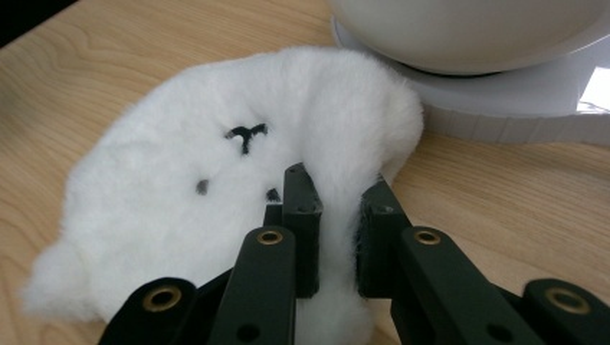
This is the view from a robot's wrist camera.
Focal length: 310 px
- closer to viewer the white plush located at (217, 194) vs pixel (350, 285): pixel (350, 285)
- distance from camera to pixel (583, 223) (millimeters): 107
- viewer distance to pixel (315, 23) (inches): 8.0
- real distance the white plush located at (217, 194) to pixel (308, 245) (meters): 0.039
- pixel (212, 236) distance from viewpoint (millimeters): 93
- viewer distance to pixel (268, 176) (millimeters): 99
